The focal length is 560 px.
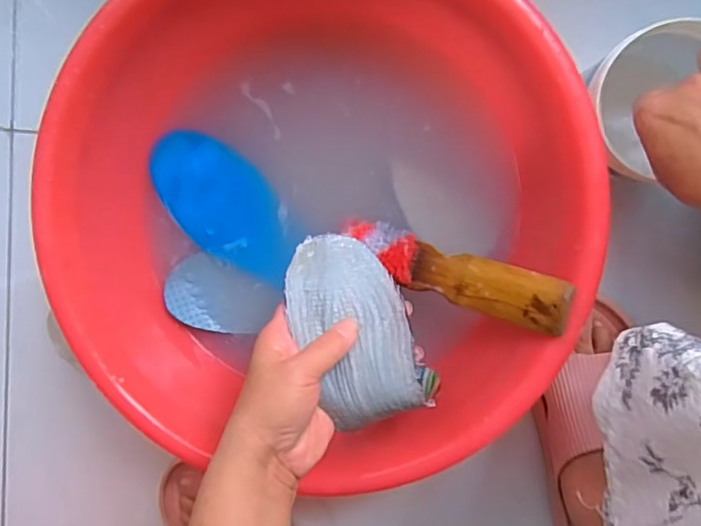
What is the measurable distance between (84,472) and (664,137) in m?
0.659

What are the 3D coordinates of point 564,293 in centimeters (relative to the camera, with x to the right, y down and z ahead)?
(14.6, 2.0, 38.6)

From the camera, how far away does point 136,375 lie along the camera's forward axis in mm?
461

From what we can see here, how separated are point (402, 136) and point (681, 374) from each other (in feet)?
0.912

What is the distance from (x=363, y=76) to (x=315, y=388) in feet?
0.868

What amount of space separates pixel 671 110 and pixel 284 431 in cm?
30.6

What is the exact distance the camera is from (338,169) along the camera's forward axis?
1.619ft

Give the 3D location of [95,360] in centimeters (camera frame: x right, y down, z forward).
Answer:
(-20.2, 7.7, 44.3)

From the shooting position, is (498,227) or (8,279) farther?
(8,279)

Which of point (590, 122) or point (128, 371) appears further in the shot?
point (128, 371)

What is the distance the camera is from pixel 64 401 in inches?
25.30

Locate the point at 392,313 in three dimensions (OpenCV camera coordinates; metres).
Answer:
(0.029, 0.035, 0.398)

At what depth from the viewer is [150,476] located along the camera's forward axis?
65.9 centimetres

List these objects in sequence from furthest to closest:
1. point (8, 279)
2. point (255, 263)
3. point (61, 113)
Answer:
point (8, 279), point (255, 263), point (61, 113)

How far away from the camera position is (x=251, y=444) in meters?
0.348

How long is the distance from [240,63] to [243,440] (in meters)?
0.307

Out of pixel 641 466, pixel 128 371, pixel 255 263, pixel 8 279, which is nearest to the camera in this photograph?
pixel 641 466

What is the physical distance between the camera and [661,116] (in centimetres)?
34.0

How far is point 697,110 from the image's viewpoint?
0.327m

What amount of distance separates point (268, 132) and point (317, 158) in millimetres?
50

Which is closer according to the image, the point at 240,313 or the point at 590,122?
the point at 590,122

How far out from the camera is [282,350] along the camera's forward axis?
0.377 metres

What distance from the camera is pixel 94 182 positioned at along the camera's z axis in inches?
17.92
